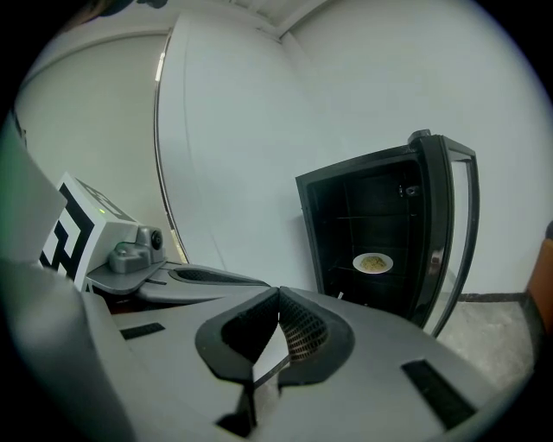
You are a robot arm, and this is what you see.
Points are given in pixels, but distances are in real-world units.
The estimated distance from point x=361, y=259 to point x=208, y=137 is 77.2 cm.
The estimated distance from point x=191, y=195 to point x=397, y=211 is 81.1 cm.
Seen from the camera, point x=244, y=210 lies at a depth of 50.3 cm.
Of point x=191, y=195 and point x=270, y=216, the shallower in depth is point x=191, y=195.
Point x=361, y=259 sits 47.7 cm from the camera.
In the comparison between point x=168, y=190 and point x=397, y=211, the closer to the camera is point x=168, y=190.
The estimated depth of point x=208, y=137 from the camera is 40.7 cm.
